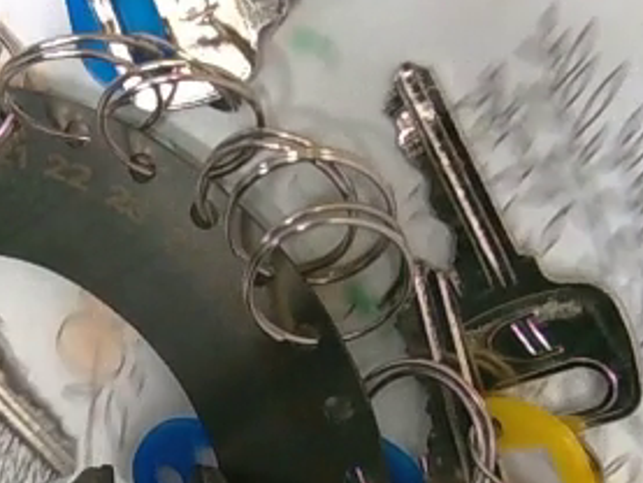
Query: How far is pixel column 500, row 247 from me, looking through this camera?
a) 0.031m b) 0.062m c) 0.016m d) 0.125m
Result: d) 0.125m
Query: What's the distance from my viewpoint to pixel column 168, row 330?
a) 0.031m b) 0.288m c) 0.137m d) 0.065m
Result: c) 0.137m
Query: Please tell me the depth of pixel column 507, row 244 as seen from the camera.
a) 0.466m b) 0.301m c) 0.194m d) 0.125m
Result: d) 0.125m
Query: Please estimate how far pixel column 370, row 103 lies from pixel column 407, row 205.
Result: 0.014m.
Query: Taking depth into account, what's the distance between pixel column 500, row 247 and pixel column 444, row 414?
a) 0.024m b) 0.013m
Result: a) 0.024m
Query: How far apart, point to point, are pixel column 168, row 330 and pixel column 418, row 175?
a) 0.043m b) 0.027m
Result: a) 0.043m
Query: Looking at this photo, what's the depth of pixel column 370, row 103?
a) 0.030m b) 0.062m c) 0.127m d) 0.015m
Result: c) 0.127m
